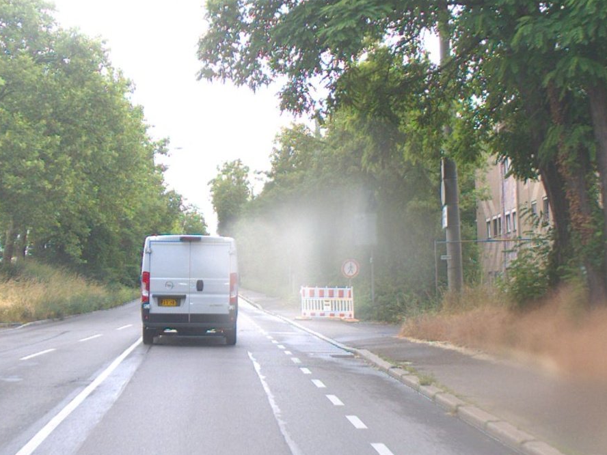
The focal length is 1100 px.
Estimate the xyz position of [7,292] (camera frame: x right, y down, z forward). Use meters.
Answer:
(-9.95, 2.08, 36.60)

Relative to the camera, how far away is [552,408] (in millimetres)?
11471

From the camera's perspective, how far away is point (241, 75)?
1889cm

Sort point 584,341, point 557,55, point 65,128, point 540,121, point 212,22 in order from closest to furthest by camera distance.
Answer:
point 584,341 < point 557,55 < point 540,121 < point 212,22 < point 65,128

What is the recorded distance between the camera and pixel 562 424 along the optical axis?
1037cm

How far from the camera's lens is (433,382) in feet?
47.3

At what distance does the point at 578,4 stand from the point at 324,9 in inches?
173

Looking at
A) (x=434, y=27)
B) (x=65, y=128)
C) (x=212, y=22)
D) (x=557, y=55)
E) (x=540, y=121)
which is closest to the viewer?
(x=557, y=55)

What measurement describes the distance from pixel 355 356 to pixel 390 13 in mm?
5724

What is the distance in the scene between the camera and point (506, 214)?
61754 mm

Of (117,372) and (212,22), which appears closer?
(117,372)

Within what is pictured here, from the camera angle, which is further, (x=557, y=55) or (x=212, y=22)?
(x=212, y=22)

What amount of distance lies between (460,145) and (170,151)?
40.2m

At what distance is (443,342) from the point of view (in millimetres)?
21098

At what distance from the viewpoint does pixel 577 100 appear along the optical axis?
16.9 m

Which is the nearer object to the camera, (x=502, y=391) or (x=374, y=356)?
(x=502, y=391)

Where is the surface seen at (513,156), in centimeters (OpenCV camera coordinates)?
(378, -121, 2026)

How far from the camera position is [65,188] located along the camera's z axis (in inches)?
1491

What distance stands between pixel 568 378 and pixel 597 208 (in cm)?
395

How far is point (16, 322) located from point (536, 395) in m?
24.5

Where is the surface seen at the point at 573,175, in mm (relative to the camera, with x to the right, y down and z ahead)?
(4050, -738, 16866)

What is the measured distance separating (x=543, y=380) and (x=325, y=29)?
6743 millimetres

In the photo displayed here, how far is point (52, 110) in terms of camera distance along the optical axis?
38975 millimetres
